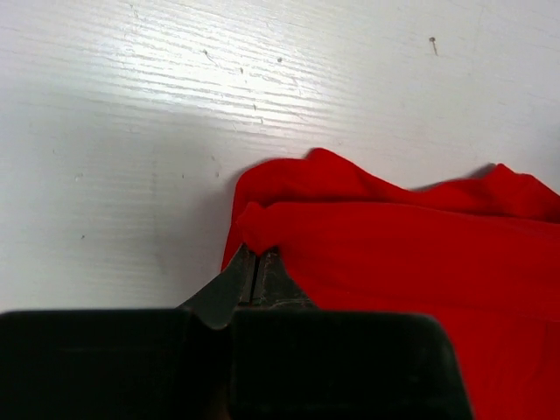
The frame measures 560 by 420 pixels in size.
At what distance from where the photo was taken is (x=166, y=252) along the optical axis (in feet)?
0.618

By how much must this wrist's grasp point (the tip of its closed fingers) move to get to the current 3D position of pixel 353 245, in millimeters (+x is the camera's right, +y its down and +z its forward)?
(48, 1, 35)

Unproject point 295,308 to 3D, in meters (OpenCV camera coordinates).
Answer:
(0.005, 0.022, 0.080)

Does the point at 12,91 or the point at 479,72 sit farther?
the point at 479,72

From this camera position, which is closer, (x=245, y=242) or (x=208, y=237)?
(x=245, y=242)

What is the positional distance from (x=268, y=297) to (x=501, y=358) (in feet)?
0.828

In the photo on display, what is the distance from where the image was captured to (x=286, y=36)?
0.568 feet

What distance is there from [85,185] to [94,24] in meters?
0.075

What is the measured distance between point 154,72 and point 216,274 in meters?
0.111

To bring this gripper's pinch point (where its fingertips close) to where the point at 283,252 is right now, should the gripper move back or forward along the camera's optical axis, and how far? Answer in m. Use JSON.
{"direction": "forward", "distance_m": 0.025}

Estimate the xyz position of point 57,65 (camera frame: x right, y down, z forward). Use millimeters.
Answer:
(-99, -68, 155)

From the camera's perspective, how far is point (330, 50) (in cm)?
18.0

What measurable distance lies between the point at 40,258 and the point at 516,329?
12.30 inches

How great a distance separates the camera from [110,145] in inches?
6.63

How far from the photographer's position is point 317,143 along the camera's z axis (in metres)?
0.191

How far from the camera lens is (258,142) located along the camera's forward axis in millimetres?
184

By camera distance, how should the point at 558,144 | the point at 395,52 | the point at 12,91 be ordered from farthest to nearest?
1. the point at 558,144
2. the point at 395,52
3. the point at 12,91

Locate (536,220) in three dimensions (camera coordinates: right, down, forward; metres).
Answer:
(0.164, 0.005, 0.212)

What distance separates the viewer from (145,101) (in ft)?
0.547

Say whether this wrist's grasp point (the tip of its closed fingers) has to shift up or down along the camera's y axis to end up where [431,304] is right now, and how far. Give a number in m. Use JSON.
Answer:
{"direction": "down", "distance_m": 0.041}

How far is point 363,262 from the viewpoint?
0.621ft

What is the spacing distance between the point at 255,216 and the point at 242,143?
0.042 meters

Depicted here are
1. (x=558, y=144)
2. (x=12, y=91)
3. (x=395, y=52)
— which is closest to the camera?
(x=12, y=91)

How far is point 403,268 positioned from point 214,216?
0.363 feet

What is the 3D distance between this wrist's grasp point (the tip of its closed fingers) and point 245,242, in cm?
1.2

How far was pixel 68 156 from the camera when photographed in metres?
0.166
